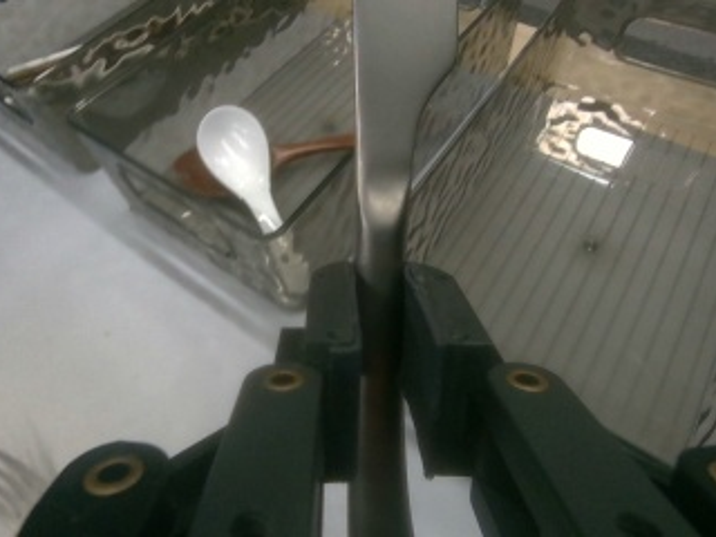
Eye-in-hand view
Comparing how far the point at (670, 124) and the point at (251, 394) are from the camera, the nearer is the point at (251, 394).
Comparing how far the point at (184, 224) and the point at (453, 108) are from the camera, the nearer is the point at (184, 224).
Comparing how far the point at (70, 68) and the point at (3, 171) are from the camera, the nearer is the point at (70, 68).
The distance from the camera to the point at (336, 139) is 32.3 cm.
